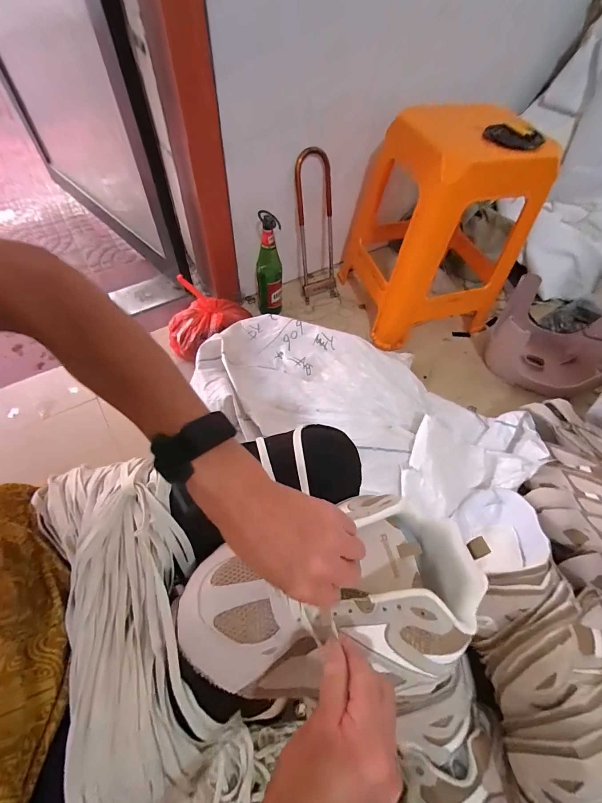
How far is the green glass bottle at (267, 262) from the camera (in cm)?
93.0
